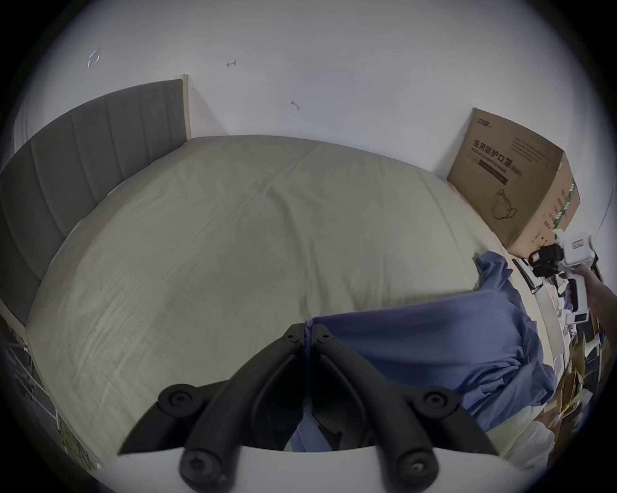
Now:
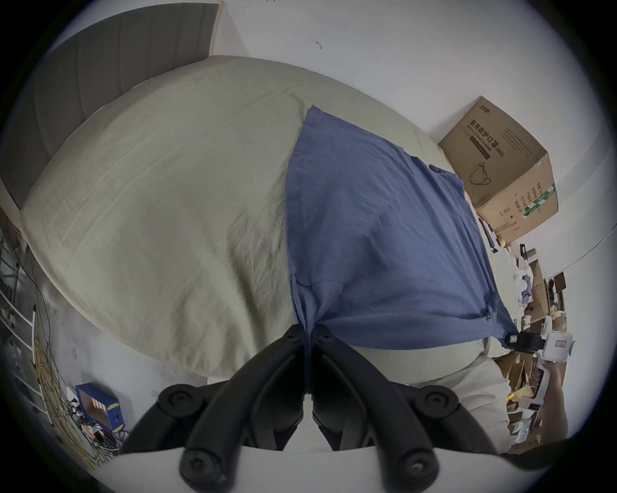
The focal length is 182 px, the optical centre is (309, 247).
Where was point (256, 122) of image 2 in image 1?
[222, 273]
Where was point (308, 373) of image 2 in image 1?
on the gripper
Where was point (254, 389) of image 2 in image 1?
on the gripper
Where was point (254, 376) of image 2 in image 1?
on the gripper
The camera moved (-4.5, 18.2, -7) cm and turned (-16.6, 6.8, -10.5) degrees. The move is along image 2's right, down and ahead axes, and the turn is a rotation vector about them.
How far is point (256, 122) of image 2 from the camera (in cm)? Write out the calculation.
Same point in image 1: (222, 273)
Lens distortion: too large to triangulate
Depth by eye ≈ 28.2 cm
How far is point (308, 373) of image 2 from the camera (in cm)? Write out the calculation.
Same point in image 1: it moves with the camera, so can't triangulate
Depth by eye ≈ 8.4 cm
